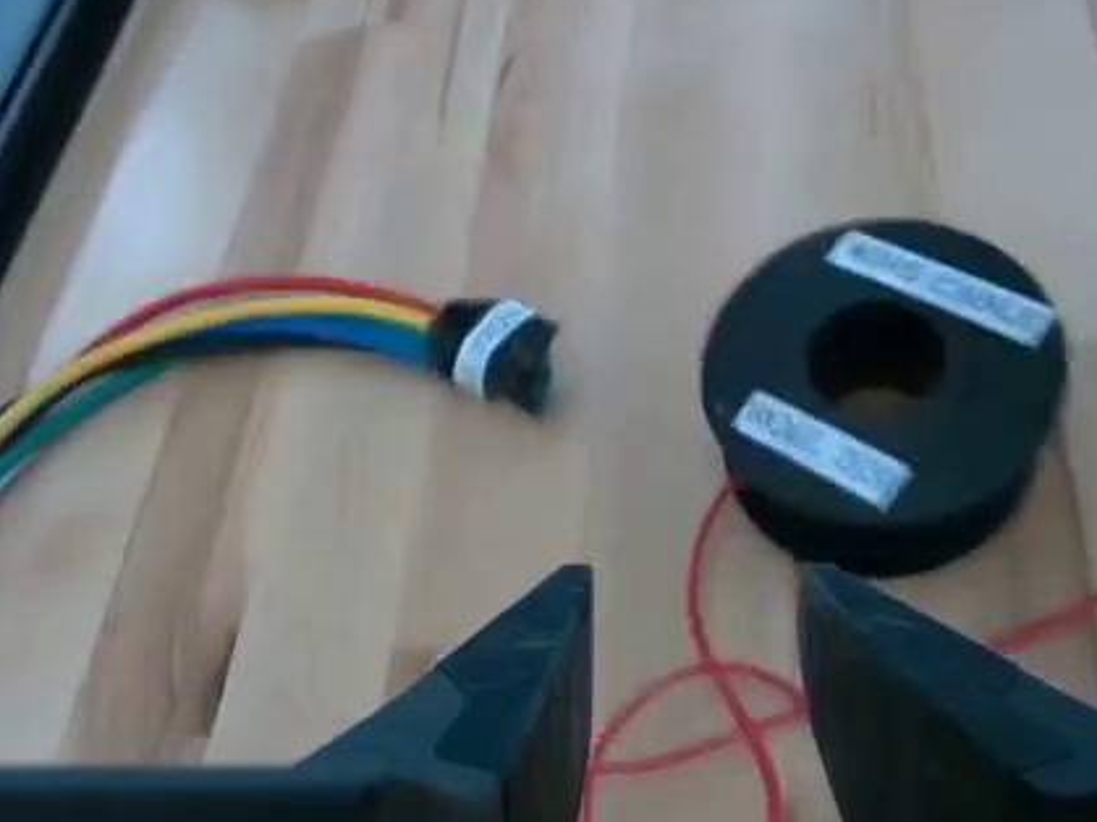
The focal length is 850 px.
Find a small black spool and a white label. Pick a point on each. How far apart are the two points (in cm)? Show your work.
Small black spool: pixel (854, 323), depth: about 17.3 cm
White label: pixel (967, 297), depth: about 16.4 cm
Gap in the image plane: about 2.0 cm
Depth gap = 17.3 - 16.4 = 0.9 cm
Straight-line distance = sqrt(gap in the image plane^2 + depth gap^2) = sqrt(2.0^2 + 0.9^2) = 2.2 cm
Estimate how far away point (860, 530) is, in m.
0.152
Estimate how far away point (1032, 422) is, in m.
0.150
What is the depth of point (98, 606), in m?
0.227
